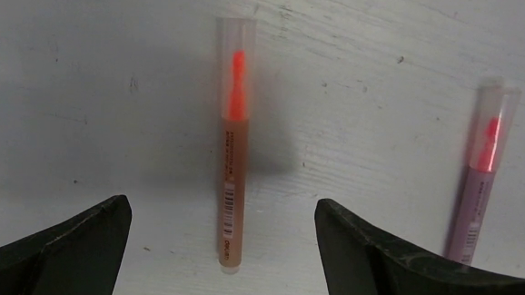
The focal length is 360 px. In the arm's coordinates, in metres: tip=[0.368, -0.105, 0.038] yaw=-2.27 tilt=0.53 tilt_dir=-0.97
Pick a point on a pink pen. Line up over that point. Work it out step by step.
Pink pen: at (500, 102)
Going straight down, the gripper lands at: (217, 188)
Error right in the picture ≈ 0.130 m
Error up in the picture ≈ 0.038 m
Picture right, in the arm's axes = (cos(yaw), sin(yaw)) = (cos(-2.27), sin(-2.27)) = (-0.644, -0.765)
Picture up, in the arm's axes = (-sin(yaw), cos(yaw)) = (0.765, -0.644)
Move = error right × picture right + error up × picture up = 0.130 × (-0.644, -0.765) + 0.038 × (0.765, -0.644) = (-0.055, -0.124) m
New position = tip + move = (0.368, -0.105) + (-0.055, -0.124) = (0.313, -0.229) m
Length of the move = √((-0.055)² + (-0.124)²) = 0.136 m
Lined up to begin with (within 0.02 m)? 0.136 ≥ 0.02, so no
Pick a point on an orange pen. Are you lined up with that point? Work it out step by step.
Orange pen: at (237, 30)
Going straight down, the gripper lands at: (217, 188)
Error right in the picture ≈ 0.009 m
Error up in the picture ≈ 0.069 m
Picture right, in the arm's axes = (cos(yaw), sin(yaw)) = (cos(-2.27), sin(-2.27)) = (-0.644, -0.765)
Picture up, in the arm's axes = (-sin(yaw), cos(yaw)) = (0.765, -0.644)
Move = error right × picture right + error up × picture up = 0.009 × (-0.644, -0.765) + 0.069 × (0.765, -0.644) = (0.047, -0.051) m
New position = tip + move = (0.368, -0.105) + (0.047, -0.051) = (0.415, -0.156) m
Length of the move = √(0.047² + (-0.051)²) = 0.069 m
Lined up (within 0.02 m)? 0.069 ≥ 0.02, so no
